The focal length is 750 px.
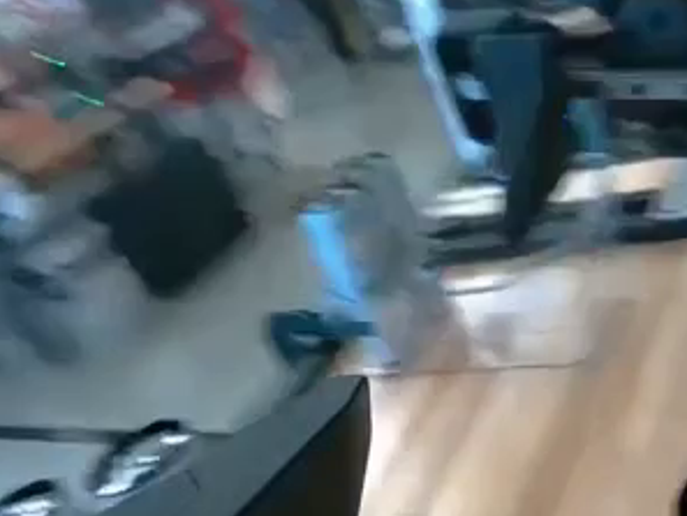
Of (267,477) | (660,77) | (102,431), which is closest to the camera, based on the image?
(267,477)

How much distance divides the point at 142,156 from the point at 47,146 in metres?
0.415

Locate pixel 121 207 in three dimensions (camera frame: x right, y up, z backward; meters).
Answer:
(-0.991, 0.230, -3.731)

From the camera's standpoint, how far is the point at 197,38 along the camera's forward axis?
410.6cm

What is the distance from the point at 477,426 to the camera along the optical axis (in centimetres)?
54.9

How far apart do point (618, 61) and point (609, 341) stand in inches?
14.06

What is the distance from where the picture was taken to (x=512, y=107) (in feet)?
0.829

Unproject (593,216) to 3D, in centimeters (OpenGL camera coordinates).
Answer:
(25.6, 4.3, -74.0)

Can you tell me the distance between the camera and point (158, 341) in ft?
11.002

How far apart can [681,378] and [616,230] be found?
0.227m

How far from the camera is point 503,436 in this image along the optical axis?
1.729ft

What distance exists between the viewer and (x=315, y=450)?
8.4cm

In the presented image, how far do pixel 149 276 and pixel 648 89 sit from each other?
3.667 m

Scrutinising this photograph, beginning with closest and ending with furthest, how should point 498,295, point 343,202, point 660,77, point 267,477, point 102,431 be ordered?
point 267,477 < point 660,77 < point 343,202 < point 498,295 < point 102,431

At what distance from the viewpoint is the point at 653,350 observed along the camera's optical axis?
0.532 meters

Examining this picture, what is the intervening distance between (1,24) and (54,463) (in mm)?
2318

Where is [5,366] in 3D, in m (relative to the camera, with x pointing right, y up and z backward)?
(-1.508, -0.504, -3.780)

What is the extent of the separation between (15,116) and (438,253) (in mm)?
3499

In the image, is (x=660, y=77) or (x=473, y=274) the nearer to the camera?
(x=660, y=77)

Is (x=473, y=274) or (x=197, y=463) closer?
(x=197, y=463)

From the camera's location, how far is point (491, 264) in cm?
76.4

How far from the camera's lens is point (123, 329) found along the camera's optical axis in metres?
3.629

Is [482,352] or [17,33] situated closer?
[482,352]
